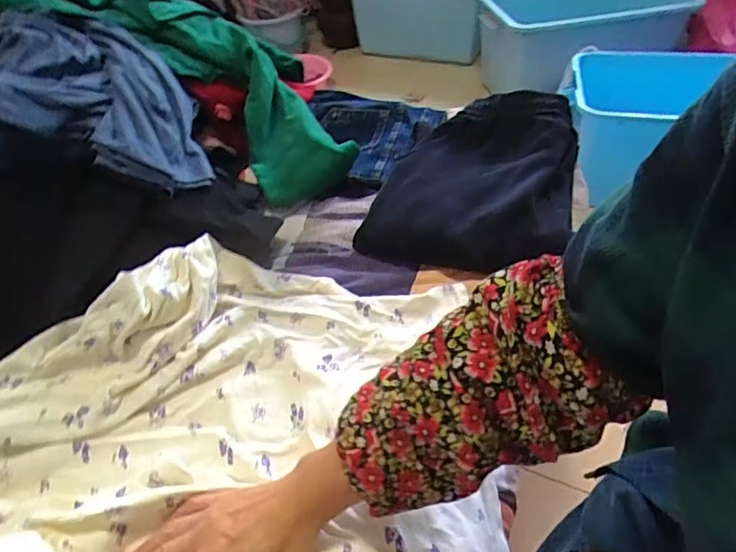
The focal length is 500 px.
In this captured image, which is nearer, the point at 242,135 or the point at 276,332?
the point at 276,332

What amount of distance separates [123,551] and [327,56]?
1917 millimetres

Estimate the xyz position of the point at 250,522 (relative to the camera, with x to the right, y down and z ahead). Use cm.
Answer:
(-8.5, 17.7, 36.3)

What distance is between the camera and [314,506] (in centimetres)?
36.5

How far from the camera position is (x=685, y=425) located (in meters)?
0.225

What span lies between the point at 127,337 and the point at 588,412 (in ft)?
1.397

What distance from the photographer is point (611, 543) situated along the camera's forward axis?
37.5cm

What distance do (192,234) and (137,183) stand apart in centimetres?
8.0

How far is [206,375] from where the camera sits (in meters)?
0.495

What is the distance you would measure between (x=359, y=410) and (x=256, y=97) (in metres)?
0.510

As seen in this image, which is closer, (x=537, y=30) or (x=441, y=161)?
(x=441, y=161)

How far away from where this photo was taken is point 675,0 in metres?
1.620

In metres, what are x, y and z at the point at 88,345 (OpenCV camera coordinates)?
(-0.279, 0.069, 0.497)

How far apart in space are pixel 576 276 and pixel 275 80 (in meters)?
0.616

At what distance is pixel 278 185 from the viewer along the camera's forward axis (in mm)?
692

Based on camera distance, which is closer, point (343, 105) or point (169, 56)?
point (169, 56)

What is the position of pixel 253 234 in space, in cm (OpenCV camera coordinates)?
(-13.8, -5.1, 59.9)

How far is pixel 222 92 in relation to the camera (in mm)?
708

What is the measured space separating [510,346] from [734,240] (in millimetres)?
134

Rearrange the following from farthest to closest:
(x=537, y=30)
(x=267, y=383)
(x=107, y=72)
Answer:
(x=537, y=30)
(x=107, y=72)
(x=267, y=383)

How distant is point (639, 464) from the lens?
0.419 m

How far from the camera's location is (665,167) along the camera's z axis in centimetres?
23.6

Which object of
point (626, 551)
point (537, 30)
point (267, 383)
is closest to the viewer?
point (626, 551)
